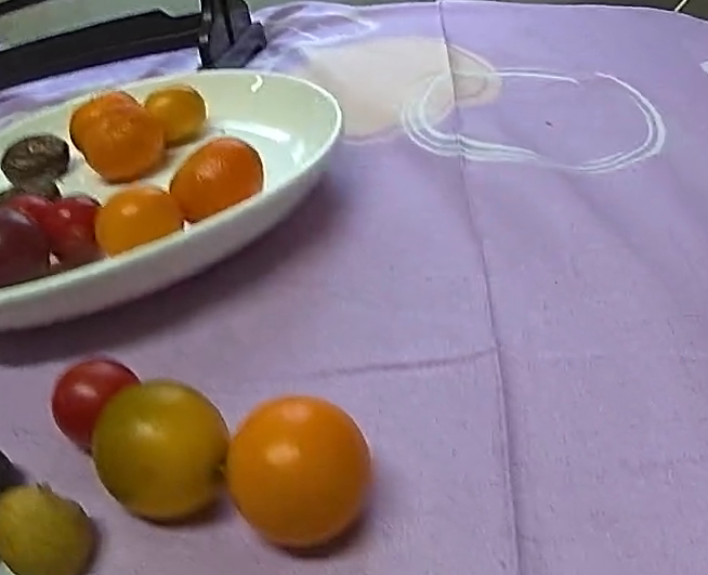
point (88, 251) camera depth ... 11 in
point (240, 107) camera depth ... 16 in
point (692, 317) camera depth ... 9 in
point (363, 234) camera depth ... 11 in
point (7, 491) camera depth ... 6 in
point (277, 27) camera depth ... 23 in
